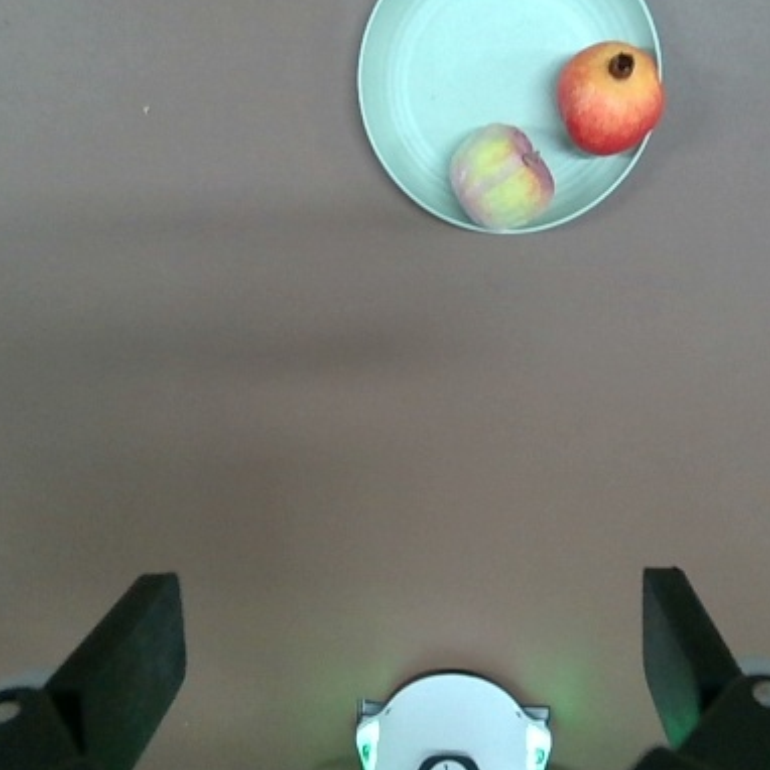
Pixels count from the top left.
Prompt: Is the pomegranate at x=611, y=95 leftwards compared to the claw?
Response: No

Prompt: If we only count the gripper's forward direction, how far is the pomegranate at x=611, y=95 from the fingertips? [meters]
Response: 0.378 meters

